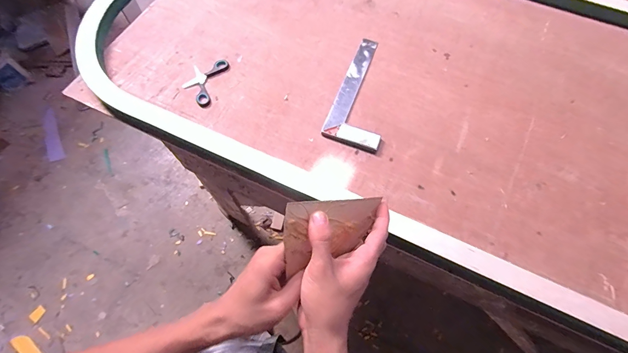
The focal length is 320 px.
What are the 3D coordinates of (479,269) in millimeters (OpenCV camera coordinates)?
(277, 156, 531)

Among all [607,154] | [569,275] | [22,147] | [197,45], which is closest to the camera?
[569,275]

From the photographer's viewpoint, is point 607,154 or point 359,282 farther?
point 607,154

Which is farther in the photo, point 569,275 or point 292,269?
point 569,275

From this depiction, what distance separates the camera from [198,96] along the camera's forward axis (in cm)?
72.6

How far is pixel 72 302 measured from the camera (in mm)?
1351

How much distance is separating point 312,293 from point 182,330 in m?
0.14

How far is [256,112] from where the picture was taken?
2.329ft

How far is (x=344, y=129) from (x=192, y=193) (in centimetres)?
112.3

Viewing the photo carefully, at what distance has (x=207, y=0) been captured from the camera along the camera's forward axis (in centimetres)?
86.3

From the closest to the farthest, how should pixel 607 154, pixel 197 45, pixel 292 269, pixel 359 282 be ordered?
1. pixel 359 282
2. pixel 292 269
3. pixel 607 154
4. pixel 197 45

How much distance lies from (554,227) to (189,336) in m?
0.65

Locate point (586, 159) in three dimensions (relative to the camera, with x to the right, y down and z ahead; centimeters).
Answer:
(56.8, -3.5, 66.1)

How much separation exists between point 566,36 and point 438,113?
0.43 m

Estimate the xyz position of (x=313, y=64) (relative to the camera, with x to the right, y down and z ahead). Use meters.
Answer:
(-0.002, -0.273, 0.775)

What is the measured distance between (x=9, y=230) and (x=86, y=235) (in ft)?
1.22

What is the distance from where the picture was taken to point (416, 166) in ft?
2.16

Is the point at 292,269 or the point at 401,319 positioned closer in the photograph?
the point at 292,269

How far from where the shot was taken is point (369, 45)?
79.3 cm

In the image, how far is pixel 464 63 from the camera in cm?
77.2

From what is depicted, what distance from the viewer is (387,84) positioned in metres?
0.74

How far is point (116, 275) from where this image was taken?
138.9 cm

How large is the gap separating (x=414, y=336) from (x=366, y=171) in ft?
3.16
